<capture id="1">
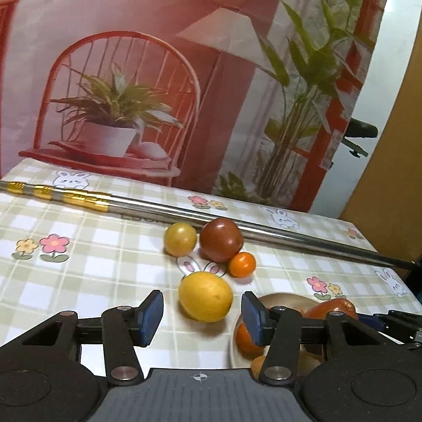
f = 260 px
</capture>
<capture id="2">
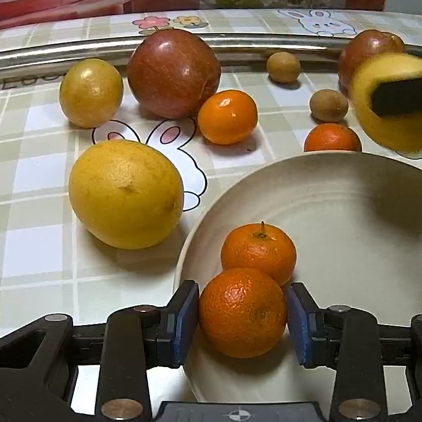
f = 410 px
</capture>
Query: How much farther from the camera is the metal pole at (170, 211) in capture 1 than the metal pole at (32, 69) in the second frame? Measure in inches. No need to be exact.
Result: 4 inches.
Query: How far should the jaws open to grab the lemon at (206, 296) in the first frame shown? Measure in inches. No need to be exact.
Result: About 2 inches.
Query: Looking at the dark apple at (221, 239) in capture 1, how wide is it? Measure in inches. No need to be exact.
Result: About 2 inches.
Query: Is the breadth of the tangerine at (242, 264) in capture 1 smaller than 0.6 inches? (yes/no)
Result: No.
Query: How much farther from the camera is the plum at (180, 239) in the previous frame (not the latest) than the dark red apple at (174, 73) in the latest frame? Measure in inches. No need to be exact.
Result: 4 inches.
